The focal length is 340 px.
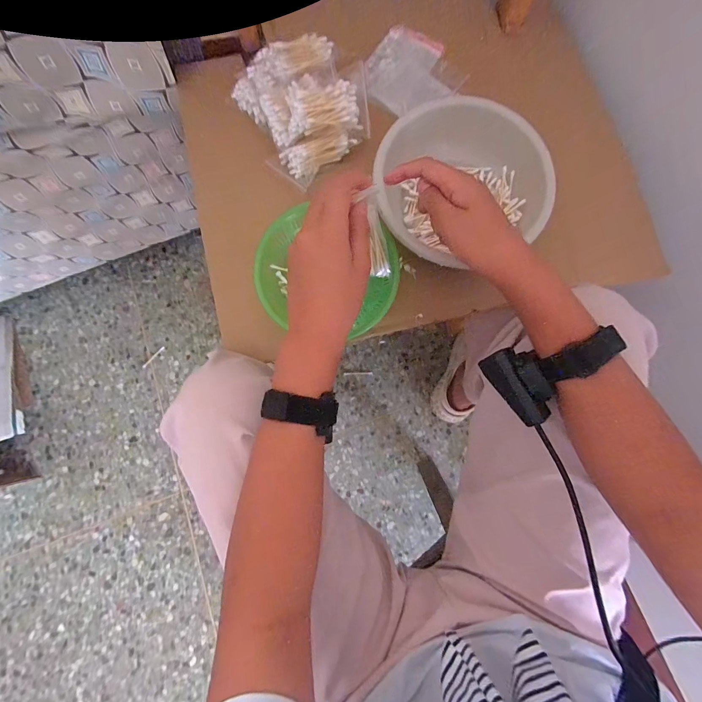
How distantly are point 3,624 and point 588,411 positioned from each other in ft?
3.987

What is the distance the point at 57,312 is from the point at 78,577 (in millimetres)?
645

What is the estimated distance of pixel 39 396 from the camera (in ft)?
2.729

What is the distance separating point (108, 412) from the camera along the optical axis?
829 millimetres

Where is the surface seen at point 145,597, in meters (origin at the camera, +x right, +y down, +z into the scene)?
(-0.460, 0.552, 0.755)

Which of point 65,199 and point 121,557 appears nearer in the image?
point 65,199

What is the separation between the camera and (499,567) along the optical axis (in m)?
0.359

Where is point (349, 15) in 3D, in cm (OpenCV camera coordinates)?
(-0.3, -55.5, 55.7)

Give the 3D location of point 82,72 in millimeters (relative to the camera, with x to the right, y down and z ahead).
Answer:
(-358, -371, 450)

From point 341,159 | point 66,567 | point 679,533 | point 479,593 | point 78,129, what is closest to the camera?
point 679,533

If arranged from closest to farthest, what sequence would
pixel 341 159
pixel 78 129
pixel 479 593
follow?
1. pixel 479 593
2. pixel 341 159
3. pixel 78 129

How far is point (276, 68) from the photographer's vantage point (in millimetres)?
389

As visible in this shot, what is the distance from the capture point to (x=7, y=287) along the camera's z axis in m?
0.770

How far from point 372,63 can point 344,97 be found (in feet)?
0.455

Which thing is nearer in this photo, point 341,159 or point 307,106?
point 307,106

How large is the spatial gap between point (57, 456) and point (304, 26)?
3.431 feet

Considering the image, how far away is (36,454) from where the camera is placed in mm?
810

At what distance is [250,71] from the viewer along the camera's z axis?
42.2 centimetres

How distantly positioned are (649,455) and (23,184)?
90.7cm

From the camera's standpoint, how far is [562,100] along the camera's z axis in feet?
1.699

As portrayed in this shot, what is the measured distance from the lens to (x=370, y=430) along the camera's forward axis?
32.25 inches

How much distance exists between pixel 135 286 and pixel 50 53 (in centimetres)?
55.1
